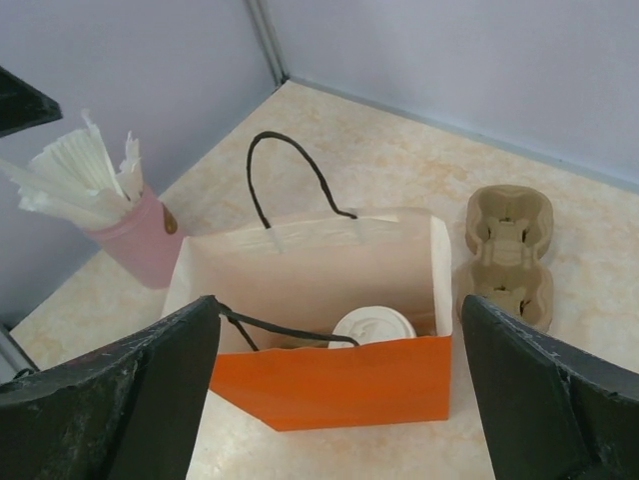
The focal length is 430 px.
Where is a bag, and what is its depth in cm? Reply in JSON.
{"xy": [304, 267], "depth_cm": 41.7}
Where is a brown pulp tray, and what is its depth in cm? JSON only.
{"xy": [503, 275], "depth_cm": 53.4}
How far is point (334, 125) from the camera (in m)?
0.840
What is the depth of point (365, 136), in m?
0.807
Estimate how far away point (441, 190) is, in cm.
70.1
